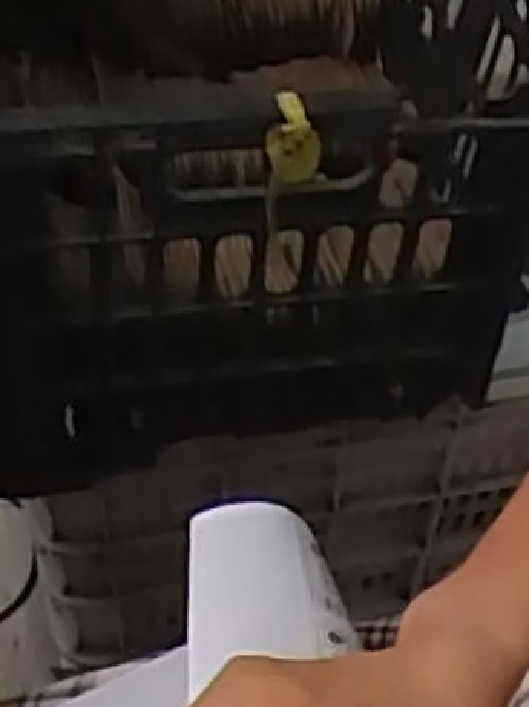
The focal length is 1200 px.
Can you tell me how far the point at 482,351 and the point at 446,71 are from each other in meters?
0.17

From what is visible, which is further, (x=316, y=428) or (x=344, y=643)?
(x=316, y=428)

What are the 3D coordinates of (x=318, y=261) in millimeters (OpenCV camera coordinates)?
(31, -51, 691)

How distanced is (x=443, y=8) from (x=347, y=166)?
0.482ft

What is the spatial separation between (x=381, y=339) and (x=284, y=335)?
6.0cm

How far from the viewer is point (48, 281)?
0.63m

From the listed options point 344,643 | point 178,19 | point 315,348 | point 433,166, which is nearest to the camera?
point 344,643

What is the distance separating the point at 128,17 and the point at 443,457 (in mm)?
389

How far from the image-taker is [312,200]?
609 millimetres

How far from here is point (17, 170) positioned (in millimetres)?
569

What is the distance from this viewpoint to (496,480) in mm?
917

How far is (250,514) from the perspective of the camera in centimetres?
43.2

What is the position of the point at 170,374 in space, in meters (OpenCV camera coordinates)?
(-0.054, 0.013, 0.699)

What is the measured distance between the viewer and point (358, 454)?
2.756ft

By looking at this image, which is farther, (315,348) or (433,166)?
(433,166)

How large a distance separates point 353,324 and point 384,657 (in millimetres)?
375

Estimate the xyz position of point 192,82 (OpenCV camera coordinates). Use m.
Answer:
(-0.050, -0.190, 0.877)

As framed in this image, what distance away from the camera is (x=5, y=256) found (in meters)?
0.61

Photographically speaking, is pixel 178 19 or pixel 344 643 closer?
pixel 344 643

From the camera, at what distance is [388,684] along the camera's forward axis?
1.030 ft

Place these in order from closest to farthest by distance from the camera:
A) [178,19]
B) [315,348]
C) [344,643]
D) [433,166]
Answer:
[344,643], [315,348], [433,166], [178,19]

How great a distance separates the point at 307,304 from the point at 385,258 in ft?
0.20

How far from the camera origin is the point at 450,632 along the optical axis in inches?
13.06
